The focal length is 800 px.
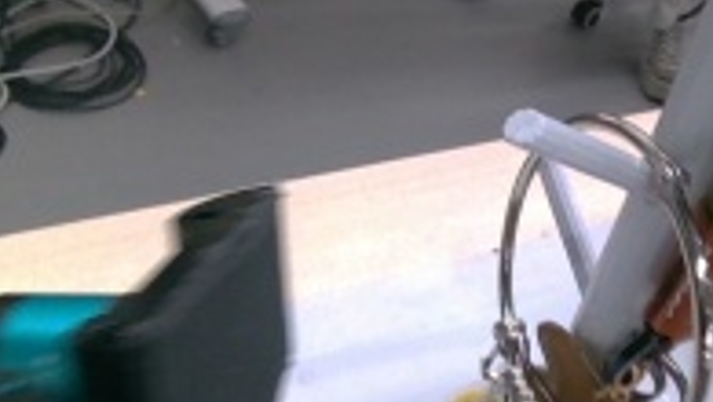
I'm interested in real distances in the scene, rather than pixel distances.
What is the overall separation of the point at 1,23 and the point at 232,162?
0.481 meters

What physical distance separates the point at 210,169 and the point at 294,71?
0.945 feet

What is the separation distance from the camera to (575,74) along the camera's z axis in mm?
1552

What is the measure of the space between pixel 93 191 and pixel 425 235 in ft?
3.229

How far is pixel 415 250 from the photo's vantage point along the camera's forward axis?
0.346 metres

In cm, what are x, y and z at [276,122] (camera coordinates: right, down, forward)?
(-13.0, -13.3, 138.1)

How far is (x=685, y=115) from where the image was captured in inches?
6.05

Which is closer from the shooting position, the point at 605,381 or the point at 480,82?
the point at 605,381

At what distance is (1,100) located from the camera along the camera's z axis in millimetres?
1355

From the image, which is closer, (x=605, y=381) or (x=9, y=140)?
(x=605, y=381)

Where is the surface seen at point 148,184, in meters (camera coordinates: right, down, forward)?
(-0.307, -0.025, 1.261)

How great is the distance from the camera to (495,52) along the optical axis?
5.180 feet

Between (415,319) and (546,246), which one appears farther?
(546,246)

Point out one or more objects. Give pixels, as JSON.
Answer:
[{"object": "key ring", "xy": [605, 301]}]

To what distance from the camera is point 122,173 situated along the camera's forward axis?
1.272 meters

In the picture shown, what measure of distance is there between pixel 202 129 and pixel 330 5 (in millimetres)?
447

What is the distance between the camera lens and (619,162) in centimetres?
14.8

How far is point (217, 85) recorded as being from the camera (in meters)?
1.434
